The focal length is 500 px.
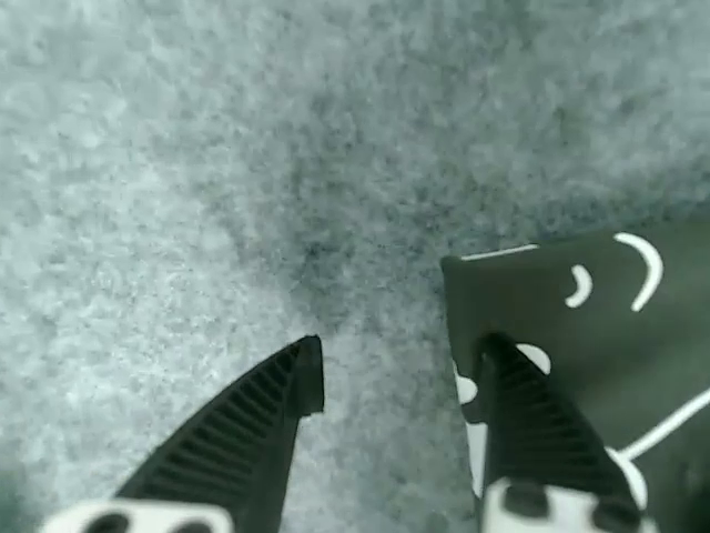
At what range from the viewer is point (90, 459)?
0.462 ft

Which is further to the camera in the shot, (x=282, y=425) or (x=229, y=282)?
(x=229, y=282)

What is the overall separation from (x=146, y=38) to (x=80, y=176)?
35 mm

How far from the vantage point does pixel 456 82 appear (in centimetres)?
11.3

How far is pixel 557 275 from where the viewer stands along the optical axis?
111mm

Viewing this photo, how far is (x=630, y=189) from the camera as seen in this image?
121 millimetres

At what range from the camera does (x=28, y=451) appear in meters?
0.140

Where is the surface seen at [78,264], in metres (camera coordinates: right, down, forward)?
(-0.067, -0.001, 0.124)

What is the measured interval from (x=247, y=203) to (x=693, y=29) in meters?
0.108

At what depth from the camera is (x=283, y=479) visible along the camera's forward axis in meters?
0.103

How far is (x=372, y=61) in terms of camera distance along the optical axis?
0.364 feet

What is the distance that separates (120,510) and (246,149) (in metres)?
0.077

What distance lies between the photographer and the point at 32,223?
12.0 cm

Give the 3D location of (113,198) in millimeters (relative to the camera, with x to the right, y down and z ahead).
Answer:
(-57, -16, 119)

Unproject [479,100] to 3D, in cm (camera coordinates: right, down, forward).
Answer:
(2.9, -3.8, 11.4)

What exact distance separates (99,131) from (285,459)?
0.274 feet

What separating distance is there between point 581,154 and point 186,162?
0.092 metres

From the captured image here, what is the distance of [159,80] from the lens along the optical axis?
0.365ft

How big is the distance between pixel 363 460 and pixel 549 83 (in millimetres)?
108

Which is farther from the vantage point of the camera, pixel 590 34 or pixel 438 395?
pixel 438 395

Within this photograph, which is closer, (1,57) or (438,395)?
(1,57)
